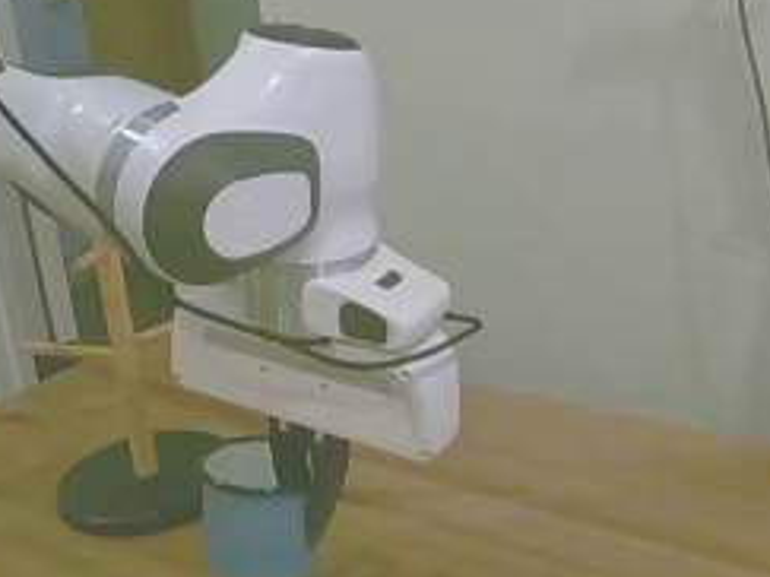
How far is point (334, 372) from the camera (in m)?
0.77
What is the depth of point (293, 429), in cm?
80.8
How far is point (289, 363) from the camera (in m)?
0.79
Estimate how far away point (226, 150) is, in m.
0.65
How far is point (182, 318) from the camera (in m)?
0.82
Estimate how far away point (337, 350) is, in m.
0.74
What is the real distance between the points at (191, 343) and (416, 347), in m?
0.17
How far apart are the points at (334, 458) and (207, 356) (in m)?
0.11
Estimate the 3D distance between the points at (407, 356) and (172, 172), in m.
0.18
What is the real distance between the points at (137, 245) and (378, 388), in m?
0.19
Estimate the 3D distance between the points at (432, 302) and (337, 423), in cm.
10.4
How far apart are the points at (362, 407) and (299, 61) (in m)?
0.22
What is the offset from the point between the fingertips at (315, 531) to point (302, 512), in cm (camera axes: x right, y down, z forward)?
-0.8, -1.7, -1.6
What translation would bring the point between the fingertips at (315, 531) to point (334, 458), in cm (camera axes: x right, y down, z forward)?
1.4, -5.8, -3.8
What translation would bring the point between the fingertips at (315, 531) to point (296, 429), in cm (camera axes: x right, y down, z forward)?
-1.1, -7.5, -3.5
